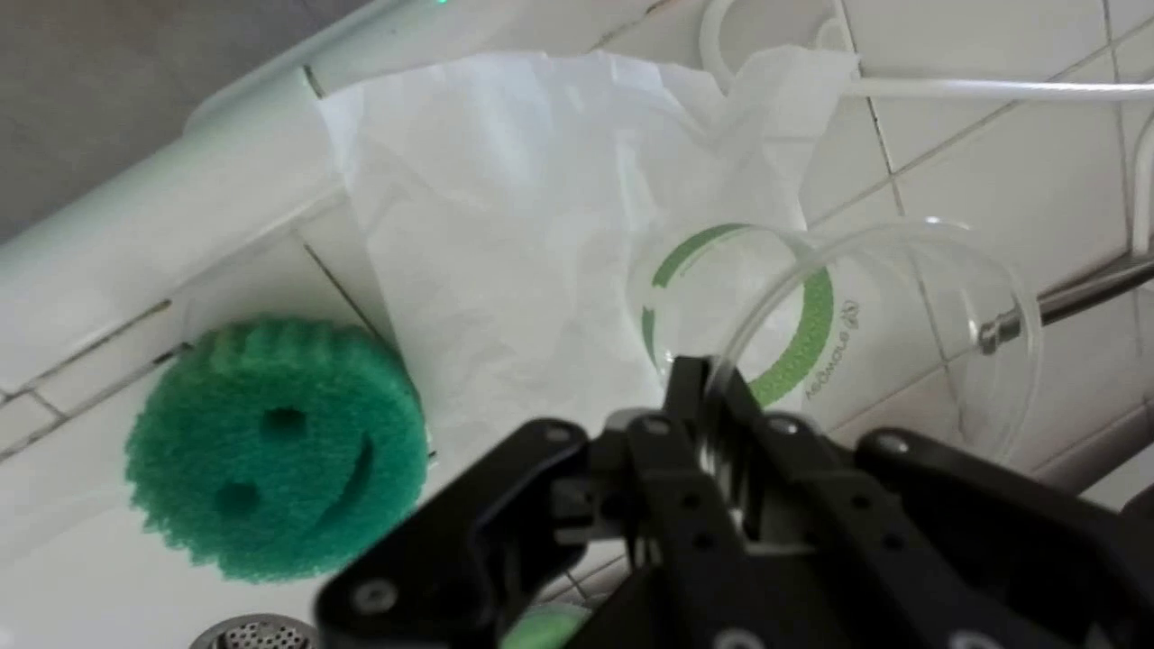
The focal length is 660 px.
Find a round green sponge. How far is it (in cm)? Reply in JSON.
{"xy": [279, 460], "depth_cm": 23.3}
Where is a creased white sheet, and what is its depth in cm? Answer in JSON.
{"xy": [506, 208], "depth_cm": 25.5}
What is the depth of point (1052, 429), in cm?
38.2
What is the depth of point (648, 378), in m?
0.278
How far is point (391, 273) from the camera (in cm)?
25.4
